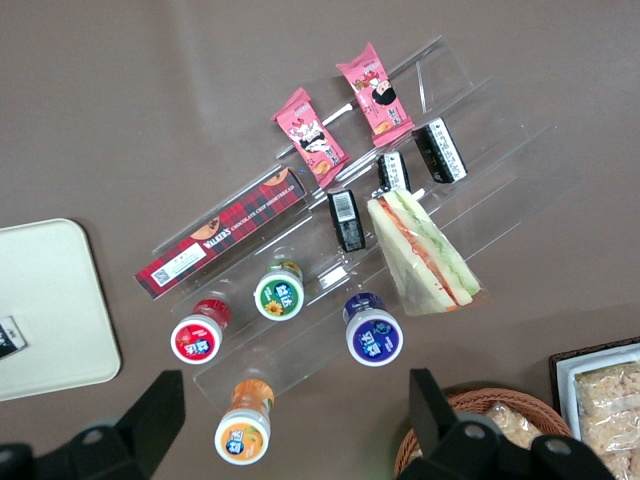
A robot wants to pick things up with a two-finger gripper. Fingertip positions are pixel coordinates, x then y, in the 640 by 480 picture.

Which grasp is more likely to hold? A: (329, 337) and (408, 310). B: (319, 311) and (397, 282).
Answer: A

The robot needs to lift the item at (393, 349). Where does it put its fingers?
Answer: [[337, 341], [404, 316]]

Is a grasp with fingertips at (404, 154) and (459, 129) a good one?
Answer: Yes

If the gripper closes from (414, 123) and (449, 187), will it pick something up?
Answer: Yes

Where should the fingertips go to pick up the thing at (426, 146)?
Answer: [[425, 117], [449, 186]]

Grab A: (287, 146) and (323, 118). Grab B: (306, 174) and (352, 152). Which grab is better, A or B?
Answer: A

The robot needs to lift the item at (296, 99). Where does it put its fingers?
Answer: [[286, 146], [334, 133]]

